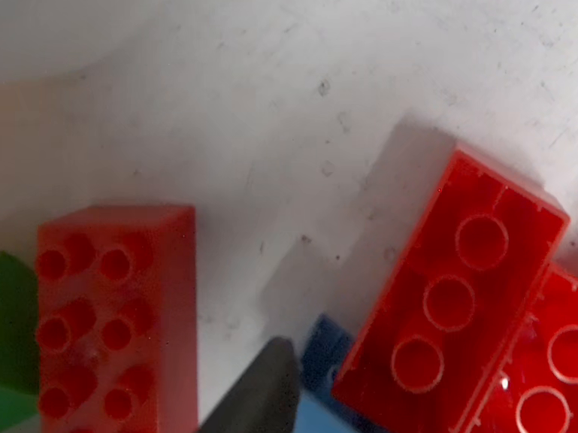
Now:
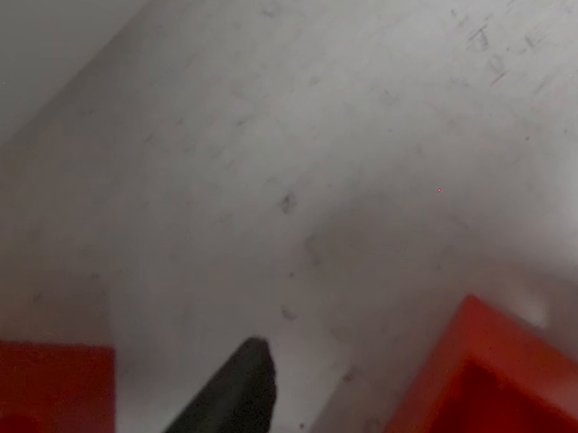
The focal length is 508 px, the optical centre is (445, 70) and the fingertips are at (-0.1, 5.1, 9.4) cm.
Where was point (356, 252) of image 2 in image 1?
[375, 121]
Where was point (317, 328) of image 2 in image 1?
[347, 180]
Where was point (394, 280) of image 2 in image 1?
[403, 141]
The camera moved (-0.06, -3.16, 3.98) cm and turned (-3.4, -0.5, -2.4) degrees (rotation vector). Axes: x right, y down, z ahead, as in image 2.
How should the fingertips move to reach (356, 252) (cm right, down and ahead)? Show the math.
Same point in image 1: (375, 121)
Lens distortion: small
Corrected for the turn = (375, 121) rotated by (3.4, 0.5, 2.4) degrees = (378, 88)
Disparity in y = 88 - 252 = -164 px
Pixels from centre = 88 - 70 = 18 px
Depth = (focal length × move down - pixels from centre × move ahead) / disparity = (508 × (-3.16) - 18 × 3.98) / (-164) = (-1605.28 - 71.64) / (-164) = -1676.92 / (-164) = 10.2 cm
Right of the camera ≈ -1.8 cm
Down from the camera ≈ 3.4 cm
From the fingertips = (right, down, depth) - fingertips = (-1.8, 3.4, 10.2) - (-0.1, 5.1, 9.4) = (-1.7, -1.7, 0.8) cm
Between the fingers? maybe
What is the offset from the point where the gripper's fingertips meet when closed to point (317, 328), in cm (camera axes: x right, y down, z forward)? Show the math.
Same point in image 1: (347, 180)
Lens distortion: small
Corrected for the turn = (347, 180) rotated by (3.4, 0.5, 2.4) degrees = (349, 145)
Disparity in y = 145 - 328 = -183 px
Pixels from centre = 145 - 70 = 75 px
Depth = (focal length × move down - pixels from centre × move ahead) / disparity = (508 × (-3.16) - 75 × 3.98) / (-183) = (-1605.28 - 298.5) / (-183) = -1903.78 / (-183) = 10.4 cm
Right of the camera ≈ -2.6 cm
Down from the camera ≈ 4.9 cm
From the fingertips = (right, down, depth) - fingertips = (-2.6, 4.9, 10.4) - (-0.1, 5.1, 9.4) = (-2.5, -0.2, 1.0) cm
Between the fingers? maybe
